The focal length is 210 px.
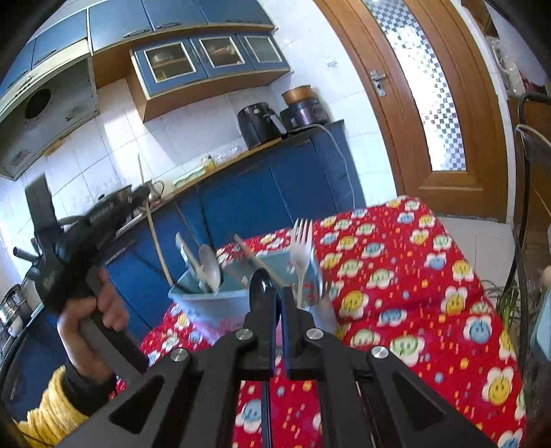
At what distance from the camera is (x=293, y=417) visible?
150mm

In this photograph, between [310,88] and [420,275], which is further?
[310,88]

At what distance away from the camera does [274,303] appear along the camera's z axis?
4.15 inches

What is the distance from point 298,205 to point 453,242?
3.008 feet

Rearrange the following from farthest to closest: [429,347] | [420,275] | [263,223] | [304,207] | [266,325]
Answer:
[304,207], [263,223], [420,275], [429,347], [266,325]

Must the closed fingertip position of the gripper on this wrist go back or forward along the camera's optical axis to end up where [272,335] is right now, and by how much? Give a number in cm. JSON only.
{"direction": "back", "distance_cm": 4.7}

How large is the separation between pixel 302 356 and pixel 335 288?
0.23 m

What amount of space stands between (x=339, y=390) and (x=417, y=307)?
0.23 m

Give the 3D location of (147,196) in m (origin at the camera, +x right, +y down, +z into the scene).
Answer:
(-0.162, -0.054, 0.228)

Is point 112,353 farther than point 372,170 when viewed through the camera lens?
No

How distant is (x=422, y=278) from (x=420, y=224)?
0.460ft

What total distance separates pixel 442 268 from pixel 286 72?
1.73 m

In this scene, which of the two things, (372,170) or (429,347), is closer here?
(429,347)

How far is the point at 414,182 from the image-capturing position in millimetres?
1187

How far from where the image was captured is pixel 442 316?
0.17m

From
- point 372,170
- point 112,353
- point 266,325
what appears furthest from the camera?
point 372,170

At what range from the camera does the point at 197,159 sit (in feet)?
4.04

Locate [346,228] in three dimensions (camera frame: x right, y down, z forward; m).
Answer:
(0.144, -0.021, 0.414)

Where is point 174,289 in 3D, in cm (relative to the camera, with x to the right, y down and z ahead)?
(-13.9, 6.9, 25.9)

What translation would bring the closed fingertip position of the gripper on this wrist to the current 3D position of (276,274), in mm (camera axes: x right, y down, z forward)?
(-1, 4, 114)

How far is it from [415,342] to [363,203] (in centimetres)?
157.1

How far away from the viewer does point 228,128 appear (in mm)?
1329

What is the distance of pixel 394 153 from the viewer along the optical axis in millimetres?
1173

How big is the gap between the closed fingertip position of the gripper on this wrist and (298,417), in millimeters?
137

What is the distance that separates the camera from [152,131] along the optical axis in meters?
1.02

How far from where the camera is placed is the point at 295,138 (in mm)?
1060

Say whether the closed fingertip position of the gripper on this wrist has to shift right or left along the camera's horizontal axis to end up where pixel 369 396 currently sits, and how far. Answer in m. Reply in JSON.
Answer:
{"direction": "right", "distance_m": 0.031}
